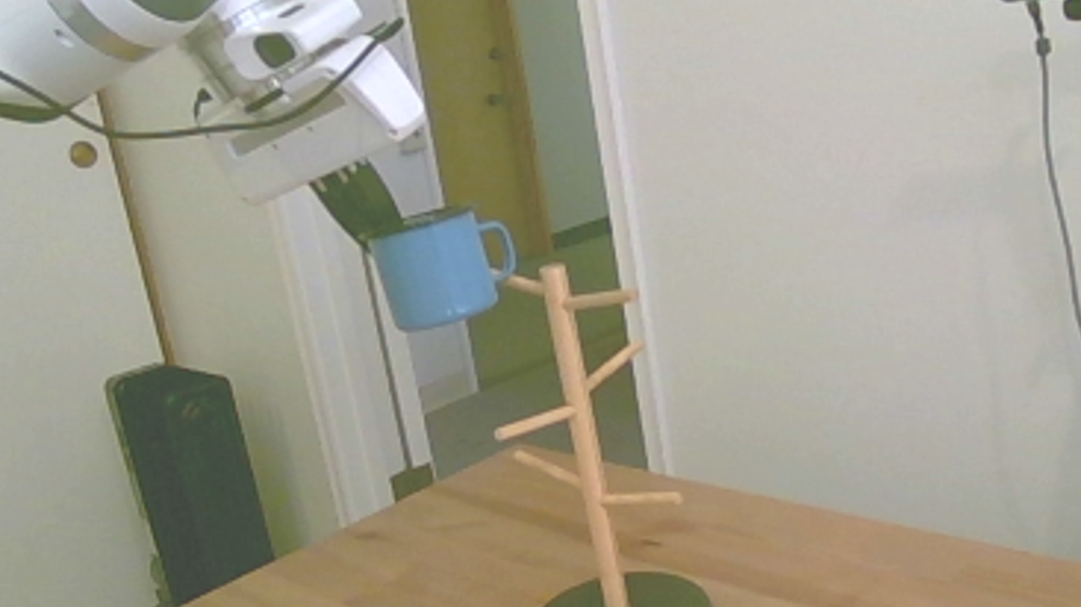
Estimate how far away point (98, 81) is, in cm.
75.8
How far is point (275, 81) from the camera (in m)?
0.83
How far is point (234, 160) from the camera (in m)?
0.90
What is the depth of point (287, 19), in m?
0.80
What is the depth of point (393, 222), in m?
0.90
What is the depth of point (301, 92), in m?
0.82
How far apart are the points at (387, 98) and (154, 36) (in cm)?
14.9
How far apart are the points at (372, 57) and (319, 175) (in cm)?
11.8
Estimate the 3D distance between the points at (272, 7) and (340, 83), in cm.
7.8
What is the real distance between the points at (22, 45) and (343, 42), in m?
0.19
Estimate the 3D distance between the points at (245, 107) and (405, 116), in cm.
12.3
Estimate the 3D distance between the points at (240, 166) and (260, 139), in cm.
4.1
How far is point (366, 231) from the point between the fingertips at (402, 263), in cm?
3.8
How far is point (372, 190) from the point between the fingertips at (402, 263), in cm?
6.5
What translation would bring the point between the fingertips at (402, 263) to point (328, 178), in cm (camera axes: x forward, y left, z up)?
-3.8, 4.6, 6.3
